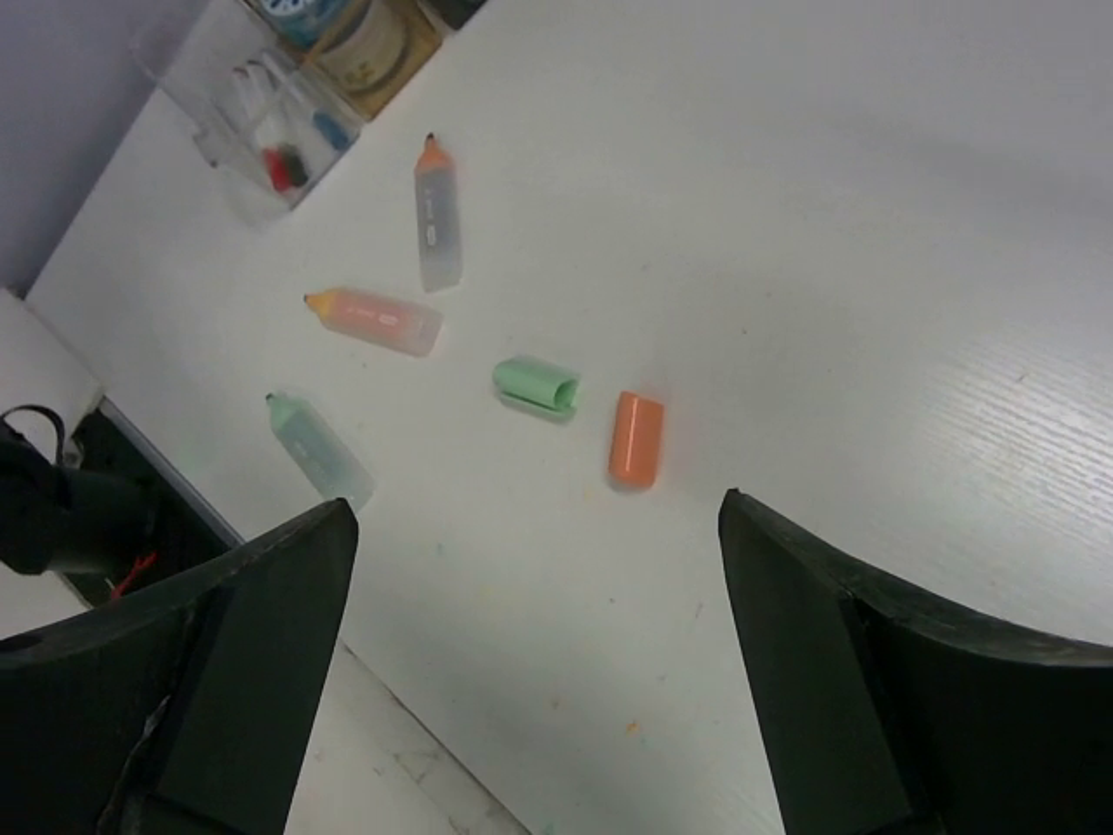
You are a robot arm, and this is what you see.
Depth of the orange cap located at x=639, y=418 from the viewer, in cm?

Around 32.0 cm.

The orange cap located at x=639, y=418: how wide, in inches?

Best guess: 0.8 in.

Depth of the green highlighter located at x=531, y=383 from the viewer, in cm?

Approximately 34.6 cm.

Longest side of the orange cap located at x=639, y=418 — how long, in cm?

My estimate is 4.2 cm.

